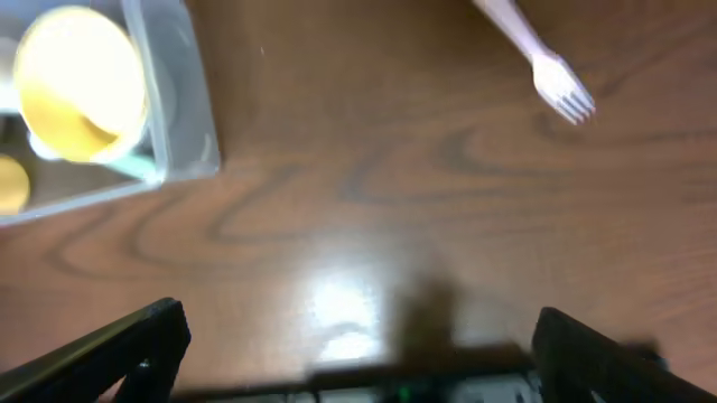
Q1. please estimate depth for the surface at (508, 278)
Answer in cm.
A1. 30.6

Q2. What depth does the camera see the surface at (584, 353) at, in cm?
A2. 7.5

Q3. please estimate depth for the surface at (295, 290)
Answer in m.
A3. 0.342

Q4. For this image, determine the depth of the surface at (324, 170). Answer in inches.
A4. 12.9

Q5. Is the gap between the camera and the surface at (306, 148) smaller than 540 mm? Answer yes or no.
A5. Yes.

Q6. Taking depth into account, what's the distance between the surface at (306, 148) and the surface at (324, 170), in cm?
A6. 2.6

